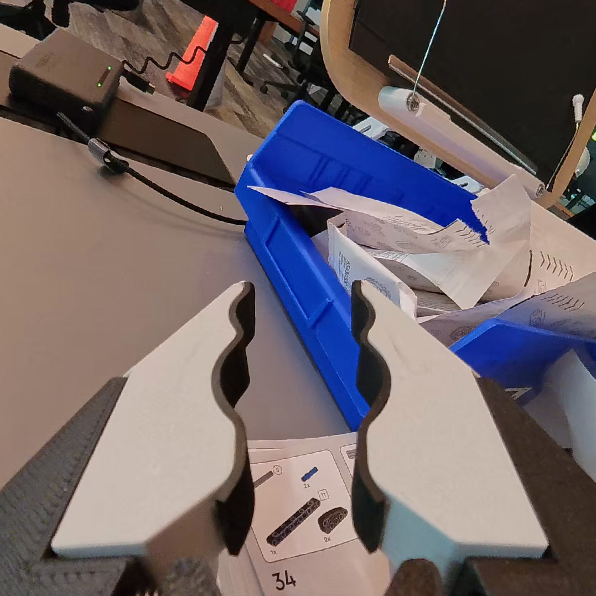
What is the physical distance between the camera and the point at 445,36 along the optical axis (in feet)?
1.124

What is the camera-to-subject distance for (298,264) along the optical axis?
0.894 feet

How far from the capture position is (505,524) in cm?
6.3

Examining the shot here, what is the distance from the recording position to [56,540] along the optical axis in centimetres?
6.2

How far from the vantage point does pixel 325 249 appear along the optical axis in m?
0.286

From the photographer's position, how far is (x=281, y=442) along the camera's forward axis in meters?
0.209

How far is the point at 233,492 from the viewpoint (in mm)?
69
